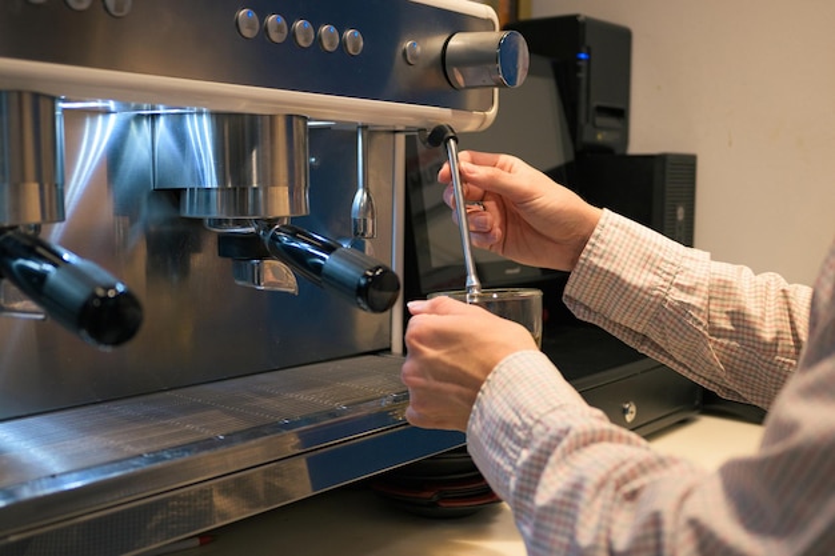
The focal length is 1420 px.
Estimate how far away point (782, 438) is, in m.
0.888
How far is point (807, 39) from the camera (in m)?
1.842
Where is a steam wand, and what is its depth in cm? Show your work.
Pixel: (460, 203)
Opposite edges: (442, 124), (476, 294)
Size in the image = sqrt((476 - 442)**2 + (294 - 124)**2) = 173 px
True size ~ 15.1 cm
Distance from the camera = focal length * true size / size in the image = 1420 * 15.1 / 173 = 123.9 cm
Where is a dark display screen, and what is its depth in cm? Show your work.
Pixel: (511, 136)
Opposite edges: (415, 294), (551, 64)
Size in the image = sqrt((551 - 415)**2 + (294 - 64)**2) = 267 px
True size ~ 32.3 cm
Distance from the camera = focal length * true size / size in the image = 1420 * 32.3 / 267 = 171.8 cm
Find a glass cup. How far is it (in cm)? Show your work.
Pixel: (507, 306)
Opposite edges: (430, 294), (540, 315)
Size in the image = sqrt((540 - 430)**2 + (315 - 294)**2) = 112 px
True size ~ 9.1 cm
Distance from the camera = focal length * true size / size in the image = 1420 * 9.1 / 112 = 115.4 cm
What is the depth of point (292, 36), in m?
1.137
